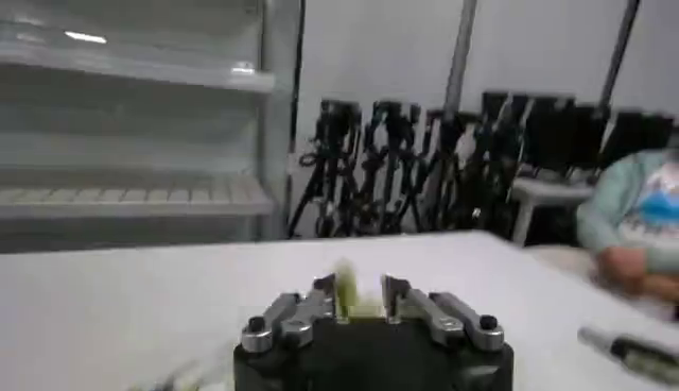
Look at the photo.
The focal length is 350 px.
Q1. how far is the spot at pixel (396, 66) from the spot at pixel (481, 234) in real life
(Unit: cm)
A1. Just about 117.4 centimetres.

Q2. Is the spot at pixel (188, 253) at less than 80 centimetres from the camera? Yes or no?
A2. Yes

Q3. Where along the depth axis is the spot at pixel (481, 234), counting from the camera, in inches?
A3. Estimated at 32.5 inches.

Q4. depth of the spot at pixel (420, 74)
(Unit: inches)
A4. I'd say 71.1 inches.

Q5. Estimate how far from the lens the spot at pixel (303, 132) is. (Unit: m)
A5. Approximately 1.602 metres.

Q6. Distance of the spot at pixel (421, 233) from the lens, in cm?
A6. The depth is 156.9 centimetres.

